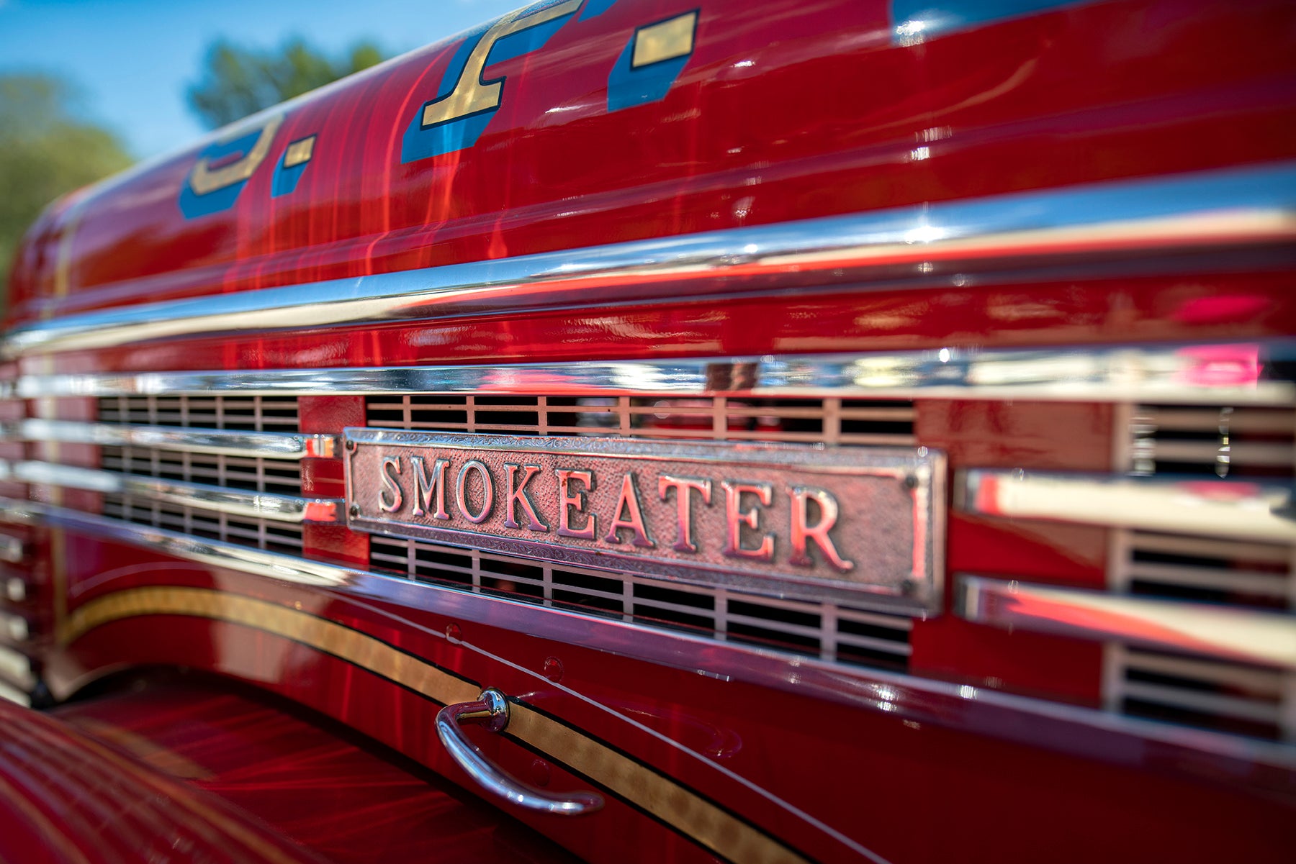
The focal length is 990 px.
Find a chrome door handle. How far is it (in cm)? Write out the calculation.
Location: (492, 775)
Opposite edges: (441, 708), (581, 815)
Apparent size = sqrt((581 - 441)^2 + (815 - 708)^2) = 176 px
Real size ≈ 7.4 cm
Depth = focal length * real size / apparent size = 990 * 7.4 / 176 = 41.6 cm
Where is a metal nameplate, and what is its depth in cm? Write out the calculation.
Location: (667, 506)
Opposite edges: (350, 480), (941, 532)
Apparent size = sqrt((941 - 350)^2 + (532 - 480)^2) = 593 px
Real size ≈ 24.3 cm
Depth = focal length * real size / apparent size = 990 * 24.3 / 593 = 40.6 cm
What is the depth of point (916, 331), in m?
0.358
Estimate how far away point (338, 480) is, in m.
0.552
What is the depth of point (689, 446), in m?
0.403
